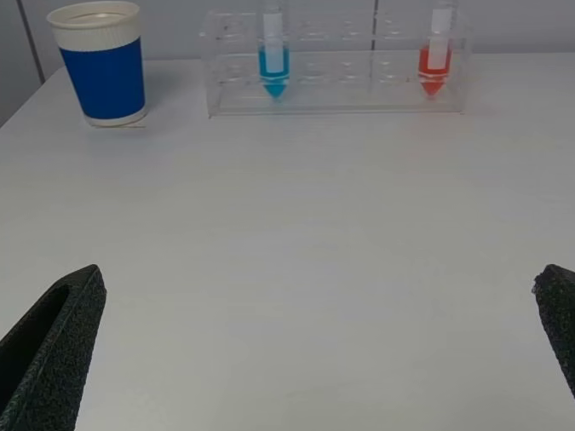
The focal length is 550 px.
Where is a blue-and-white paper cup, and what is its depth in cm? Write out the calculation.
Location: (95, 26)
Edge pixels: (66, 66), (141, 61)
Apparent size = √((141 - 66)² + (66 - 61)²) = 75 px
Actual size ≈ 6.4 cm
Distance from the camera = focal length × actual size / apparent size = 550 × 6.4 / 75 = 46.9 cm
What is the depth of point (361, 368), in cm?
27.7
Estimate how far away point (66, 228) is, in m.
0.382
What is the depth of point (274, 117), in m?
0.514
